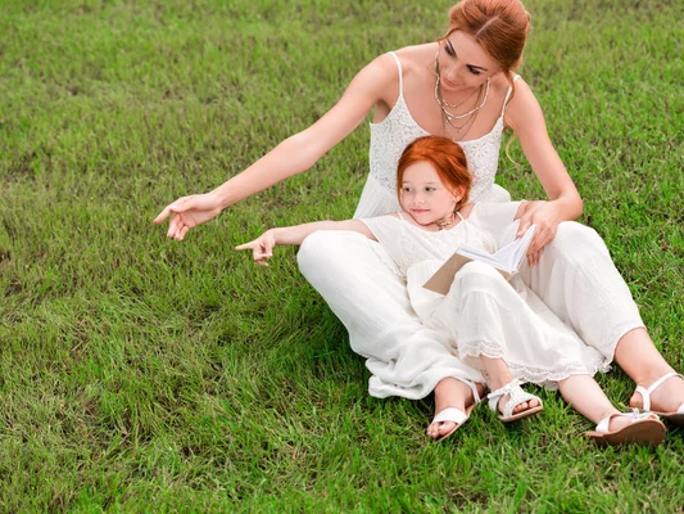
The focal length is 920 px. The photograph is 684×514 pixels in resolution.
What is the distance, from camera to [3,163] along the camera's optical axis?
6.20 meters

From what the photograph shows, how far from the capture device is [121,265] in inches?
193

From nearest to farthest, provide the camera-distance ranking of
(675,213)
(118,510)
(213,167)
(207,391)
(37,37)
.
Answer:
(118,510) → (207,391) → (675,213) → (213,167) → (37,37)

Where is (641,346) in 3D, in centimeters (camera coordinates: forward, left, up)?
(360, -117, -35)

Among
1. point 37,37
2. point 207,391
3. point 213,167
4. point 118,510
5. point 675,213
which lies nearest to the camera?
point 118,510

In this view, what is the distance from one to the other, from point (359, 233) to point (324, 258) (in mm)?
376

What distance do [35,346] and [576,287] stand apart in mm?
2438

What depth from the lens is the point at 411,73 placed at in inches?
164

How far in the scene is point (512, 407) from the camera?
336cm

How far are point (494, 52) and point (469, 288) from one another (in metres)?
1.00

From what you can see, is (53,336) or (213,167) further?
(213,167)

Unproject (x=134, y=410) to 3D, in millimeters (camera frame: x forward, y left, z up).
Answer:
(3757, 844, -622)

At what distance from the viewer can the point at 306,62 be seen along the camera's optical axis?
24.3ft

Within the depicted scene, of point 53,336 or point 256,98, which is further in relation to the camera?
point 256,98

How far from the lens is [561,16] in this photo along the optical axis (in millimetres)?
8012

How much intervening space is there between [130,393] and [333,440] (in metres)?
0.92

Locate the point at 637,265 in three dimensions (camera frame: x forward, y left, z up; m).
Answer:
(4.51, -1.45, -0.04)

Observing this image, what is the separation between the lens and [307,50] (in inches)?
301

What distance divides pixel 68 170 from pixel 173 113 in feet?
3.28

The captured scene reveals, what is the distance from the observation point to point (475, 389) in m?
3.54

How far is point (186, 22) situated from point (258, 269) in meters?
4.51

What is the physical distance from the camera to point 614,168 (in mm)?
5421
